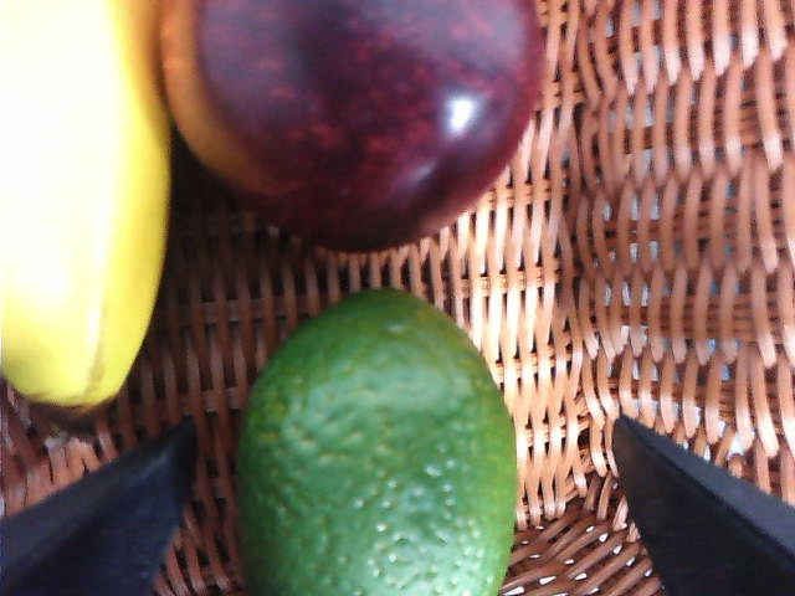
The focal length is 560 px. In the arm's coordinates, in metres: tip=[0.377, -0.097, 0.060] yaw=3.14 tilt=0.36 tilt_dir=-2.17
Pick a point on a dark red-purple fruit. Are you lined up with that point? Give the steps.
Dark red-purple fruit: pixel (360, 112)
Spot straight below the gripper: (411, 433)
Offset right in the image ~ -0.014 m
Offset up in the image ~ 0.060 m
Image right, in the arm's axes = (cos(yaw), sin(yaw)) = (cos(3.14), sin(3.14)) = (-1.000, 0.002)
Image up, in the arm's axes = (-sin(yaw), cos(yaw)) = (-0.002, -1.000)
Move = offset right * image right + offset up * image up = -0.014 * (-1.000, 0.002) + 0.060 * (-0.002, -1.000) = (0.014, -0.060) m
Target = tip + move = (0.377, -0.097) + (0.014, -0.060) = (0.391, -0.157) m
Distance to move = sqrt(0.014**2 + (-0.060)**2) = 0.062 m
Lined up (within 0.02 m)? 0.062 >= 0.02, so no
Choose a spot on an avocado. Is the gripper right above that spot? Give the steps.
Avocado: pixel (379, 453)
Spot straight below the gripper: (411, 433)
Offset right in the image ~ -0.010 m
Offset up in the image ~ 0.004 m
Image right, in the arm's axes = (cos(yaw), sin(yaw)) = (cos(3.14), sin(3.14)) = (-1.000, 0.002)
Image up, in the arm's axes = (-sin(yaw), cos(yaw)) = (-0.002, -1.000)
Move = offset right * image right + offset up * image up = -0.010 * (-1.000, 0.002) + 0.004 * (-0.002, -1.000) = (0.010, -0.004) m
Target = tip + move = (0.377, -0.097) + (0.010, -0.004) = (0.387, -0.101) m
Distance to move = sqrt(0.010**2 + (-0.004)**2) = 0.011 m
Lined up (within 0.02 m)? 0.011 < 0.02, so yes
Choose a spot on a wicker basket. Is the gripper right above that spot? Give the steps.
Wicker basket: pixel (646, 248)
Spot straight below the gripper: (411, 433)
Offset right in the image ~ 0.059 m
Offset up in the image ~ 0.040 m
Image right, in the arm's axes = (cos(yaw), sin(yaw)) = (cos(3.14), sin(3.14)) = (-1.000, 0.002)
Image up, in the arm's axes = (-sin(yaw), cos(yaw)) = (-0.002, -1.000)
Move = offset right * image right + offset up * image up = 0.059 * (-1.000, 0.002) + 0.040 * (-0.002, -1.000) = (-0.059, -0.040) m
Target = tip + move = (0.377, -0.097) + (-0.059, -0.040) = (0.318, -0.137) m
Distance to move = sqrt((-0.059)**2 + (-0.040)**2) = 0.071 m
Lined up (within 0.02 m)? 0.071 >= 0.02, so no
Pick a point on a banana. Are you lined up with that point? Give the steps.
Banana: pixel (75, 186)
Spot straight below the gripper: (411, 433)
Offset right in the image ~ -0.059 m
Offset up in the image ~ 0.051 m
Image right, in the arm's axes = (cos(yaw), sin(yaw)) = (cos(3.14), sin(3.14)) = (-1.000, 0.002)
Image up, in the arm's axes = (-sin(yaw), cos(yaw)) = (-0.002, -1.000)
Move = offset right * image right + offset up * image up = -0.059 * (-1.000, 0.002) + 0.051 * (-0.002, -1.000) = (0.059, -0.051) m
Target = tip + move = (0.377, -0.097) + (0.059, -0.051) = (0.436, -0.148) m
Distance to move = sqrt(0.059**2 + (-0.051)**2) = 0.078 m
Lined up (within 0.02 m)? 0.078 >= 0.02, so no
